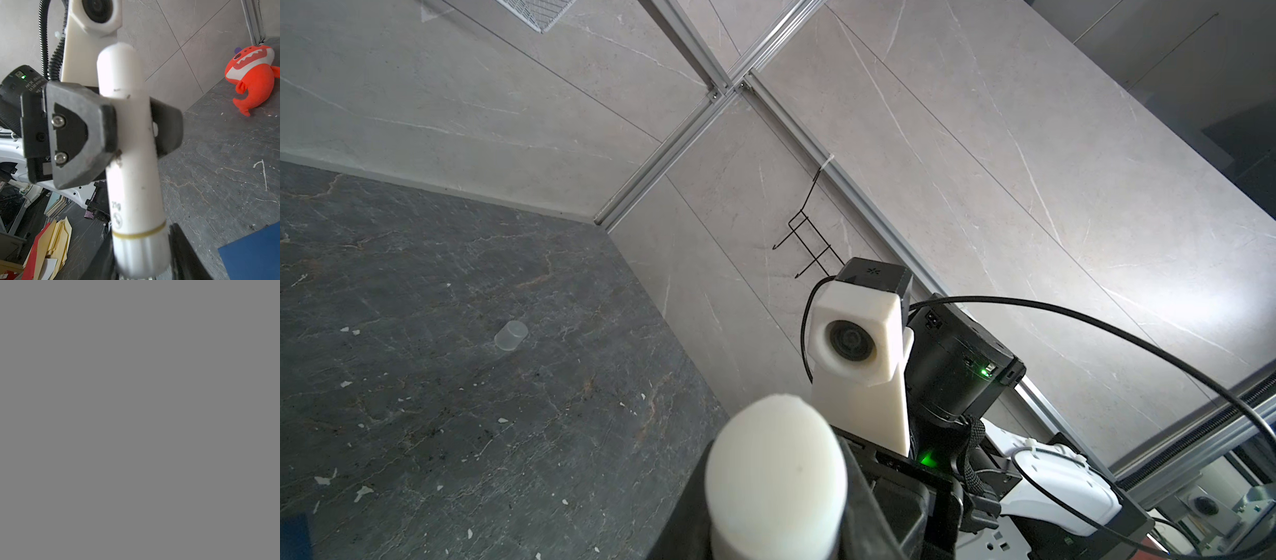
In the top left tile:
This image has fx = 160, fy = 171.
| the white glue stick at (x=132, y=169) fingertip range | 2.0 inches |
